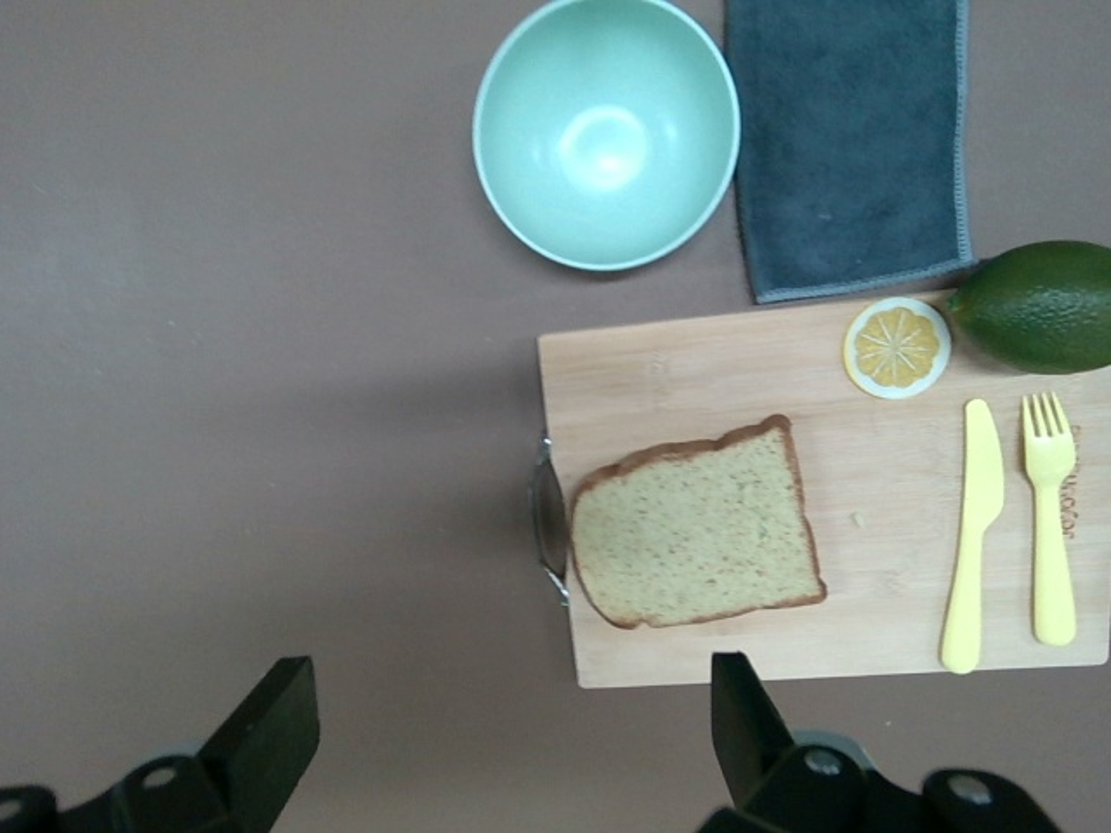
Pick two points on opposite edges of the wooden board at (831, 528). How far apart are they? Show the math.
Physical size ≈ 23.7 cm
Opposite edges: (821, 304), (839, 675)
Size in the image = √((839 - 821)² + (675 - 304)²) = 371 px
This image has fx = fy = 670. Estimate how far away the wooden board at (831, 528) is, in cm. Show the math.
Depth = focal length × physical size / size in the image = 670 × 23.7 / 371 = 42.8 cm
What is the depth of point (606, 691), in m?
0.457
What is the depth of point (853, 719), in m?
0.444
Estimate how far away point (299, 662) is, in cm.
14.4
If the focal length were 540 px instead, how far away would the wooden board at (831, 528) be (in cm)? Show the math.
Depth = focal length × physical size / size in the image = 540 × 23.7 / 371 = 34.5 cm
